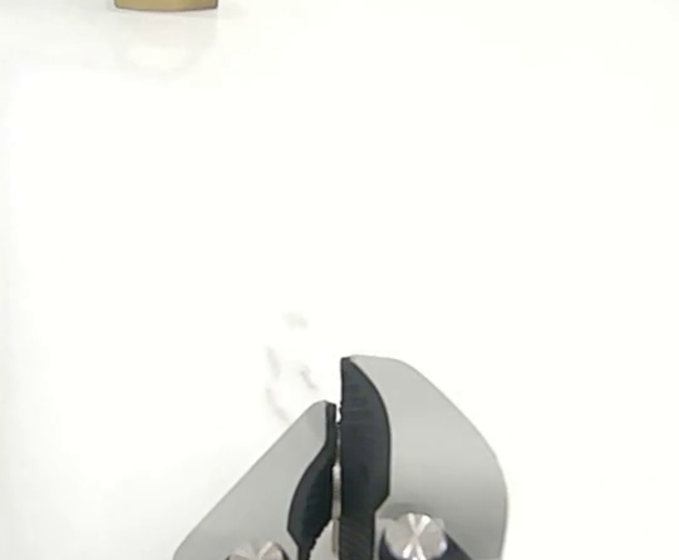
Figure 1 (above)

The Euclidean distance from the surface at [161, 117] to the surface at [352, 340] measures 12.0 centimetres.
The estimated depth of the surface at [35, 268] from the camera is 20.4 centimetres.
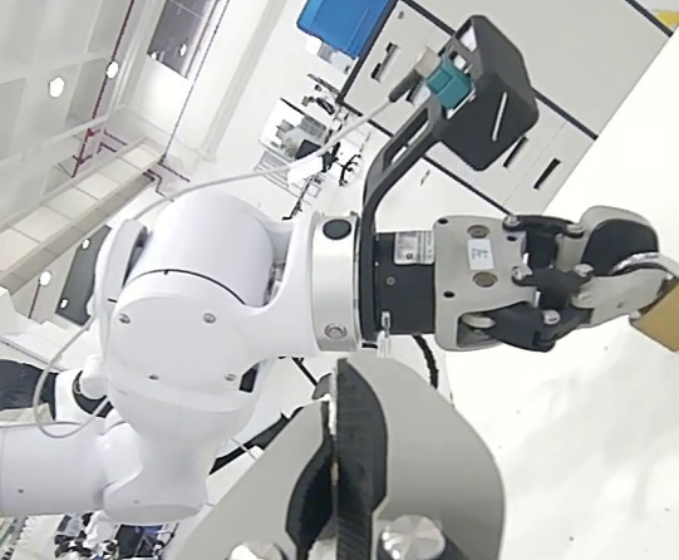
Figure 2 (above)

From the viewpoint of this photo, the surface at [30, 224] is 559.7 centimetres away.
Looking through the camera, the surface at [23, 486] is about 47.6 centimetres away.
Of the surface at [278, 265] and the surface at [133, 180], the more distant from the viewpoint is the surface at [133, 180].
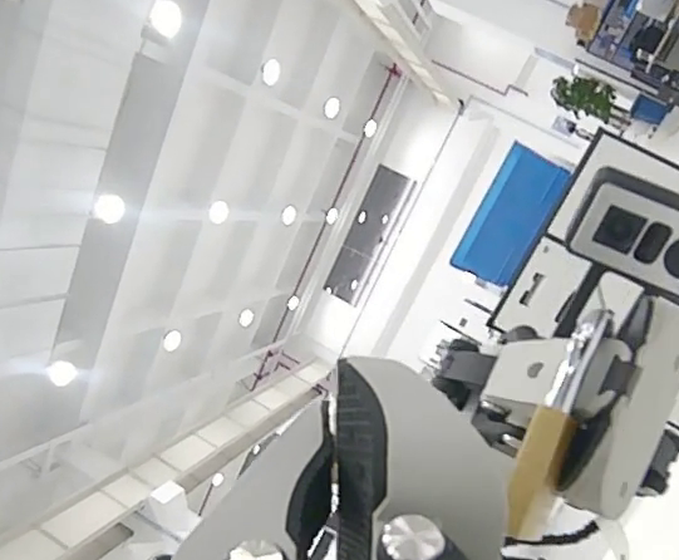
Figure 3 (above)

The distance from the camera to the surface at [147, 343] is 523.0 centimetres.
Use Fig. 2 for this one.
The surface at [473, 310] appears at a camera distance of 30.9 centimetres.
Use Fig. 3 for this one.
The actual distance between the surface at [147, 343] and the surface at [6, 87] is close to 244.2 centimetres.
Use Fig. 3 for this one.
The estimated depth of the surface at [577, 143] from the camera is 656.6 centimetres.
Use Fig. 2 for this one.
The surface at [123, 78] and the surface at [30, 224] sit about 171.5 centimetres from each other.
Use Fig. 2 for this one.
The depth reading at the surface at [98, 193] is 611.1 centimetres.
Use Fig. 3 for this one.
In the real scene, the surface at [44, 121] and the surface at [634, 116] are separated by 539.6 centimetres, point to point.
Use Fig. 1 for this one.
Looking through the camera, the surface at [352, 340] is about 21.6 centimetres away.
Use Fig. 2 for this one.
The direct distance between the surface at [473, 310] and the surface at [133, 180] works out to 633.9 centimetres.
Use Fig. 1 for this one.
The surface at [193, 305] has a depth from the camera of 21.0 centimetres.
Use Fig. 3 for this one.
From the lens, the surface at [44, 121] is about 351.4 centimetres away.
